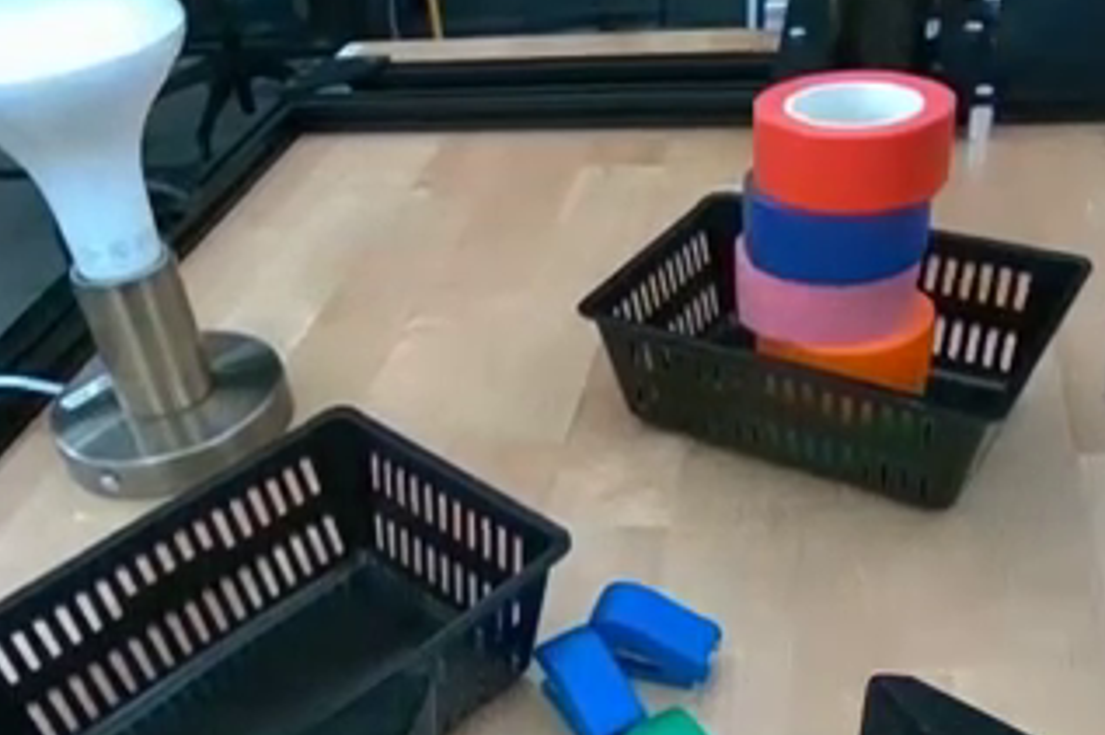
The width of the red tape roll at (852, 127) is 6cm.
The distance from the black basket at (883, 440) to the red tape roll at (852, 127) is 10cm.
